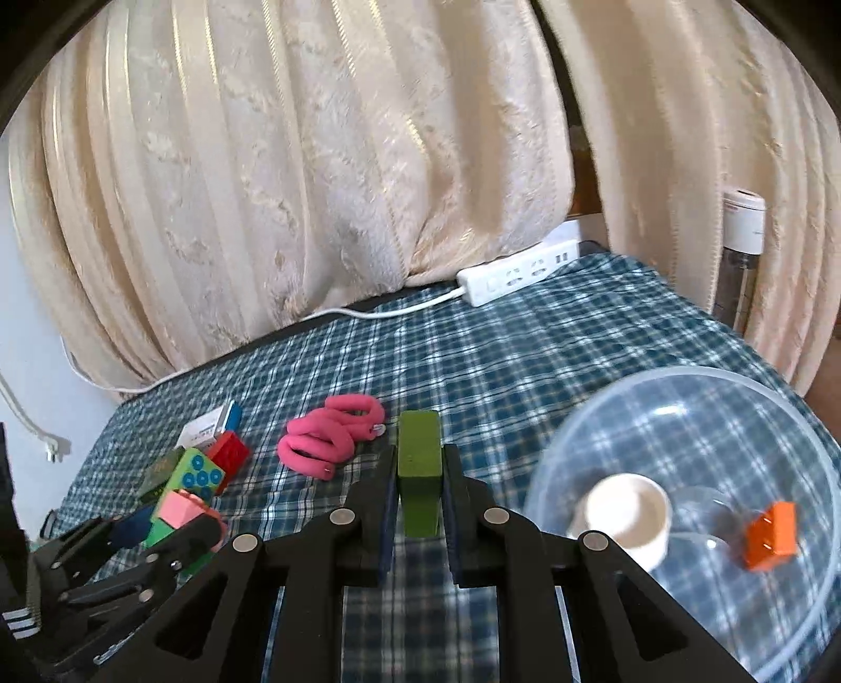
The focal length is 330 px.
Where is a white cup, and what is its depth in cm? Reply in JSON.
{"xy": [625, 513], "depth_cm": 13.8}
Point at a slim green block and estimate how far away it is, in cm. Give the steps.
Pixel: (417, 463)
Endpoints: (397, 474), (442, 474)
Apparent size = 442 − 397 = 45 px
True size ≈ 1.5 cm
Depth = focal length × true size / apparent size = 330 × 1.5 / 45 = 11.0 cm
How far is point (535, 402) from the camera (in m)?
0.250
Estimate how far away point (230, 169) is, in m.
0.360
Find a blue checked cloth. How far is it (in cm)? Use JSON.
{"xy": [525, 358], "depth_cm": 29.9}
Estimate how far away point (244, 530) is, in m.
0.223
